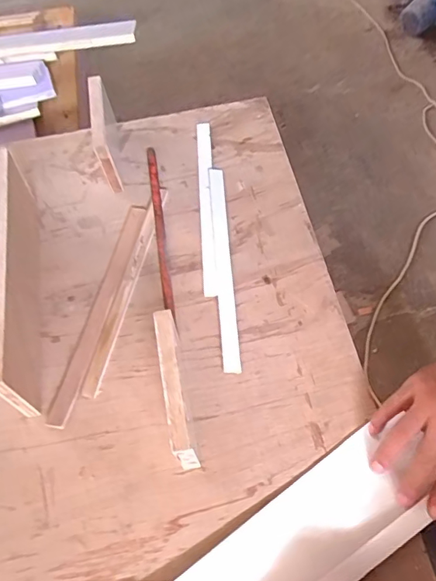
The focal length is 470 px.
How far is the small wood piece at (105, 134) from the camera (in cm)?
68.0
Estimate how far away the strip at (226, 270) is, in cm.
61.2
